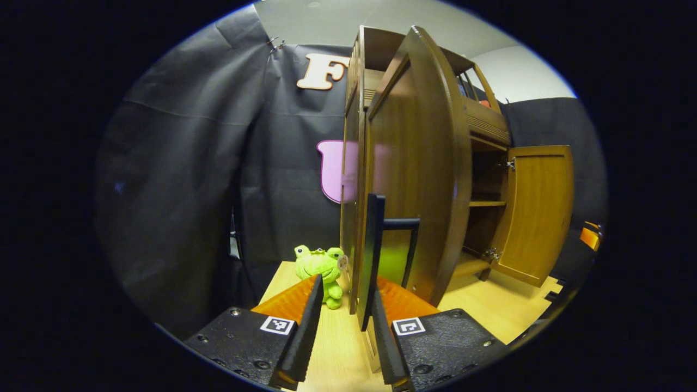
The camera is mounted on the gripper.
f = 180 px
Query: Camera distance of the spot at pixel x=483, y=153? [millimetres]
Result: approximately 486 mm
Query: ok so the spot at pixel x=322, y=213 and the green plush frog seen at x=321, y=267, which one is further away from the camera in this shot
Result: the spot at pixel x=322, y=213
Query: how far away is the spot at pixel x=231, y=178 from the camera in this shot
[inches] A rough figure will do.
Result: approximately 16 in
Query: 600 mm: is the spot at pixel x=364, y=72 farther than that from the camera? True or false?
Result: false
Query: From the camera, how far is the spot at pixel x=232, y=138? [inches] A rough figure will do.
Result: approximately 15 in
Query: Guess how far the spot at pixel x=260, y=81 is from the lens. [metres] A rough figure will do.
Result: approximately 0.45 m
